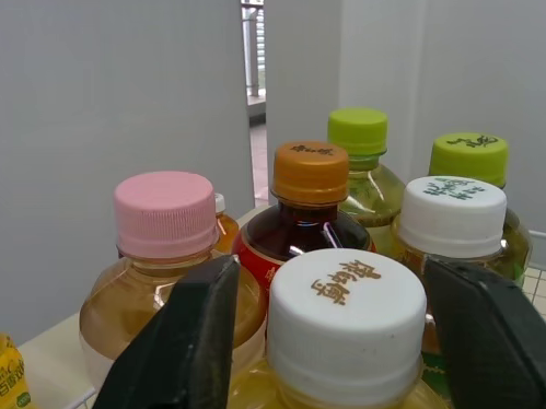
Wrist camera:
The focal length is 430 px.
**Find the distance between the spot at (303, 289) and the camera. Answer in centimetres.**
8.4 cm.

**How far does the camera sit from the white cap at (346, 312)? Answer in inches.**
3.0 in.

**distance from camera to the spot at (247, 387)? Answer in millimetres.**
103 mm.

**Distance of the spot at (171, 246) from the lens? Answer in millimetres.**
161 mm.

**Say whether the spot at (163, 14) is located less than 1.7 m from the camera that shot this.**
Yes.

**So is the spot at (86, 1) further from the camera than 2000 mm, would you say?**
No.

